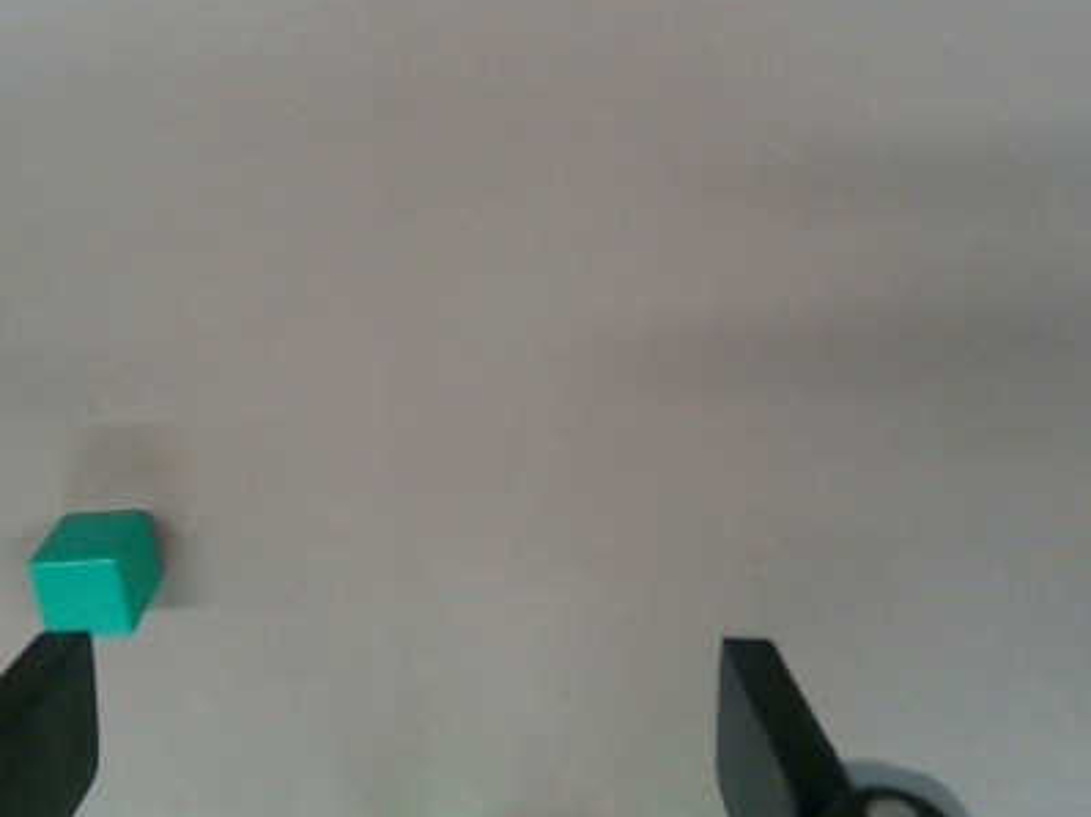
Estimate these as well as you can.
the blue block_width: 6.9 centimeters
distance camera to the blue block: 56.2 centimeters
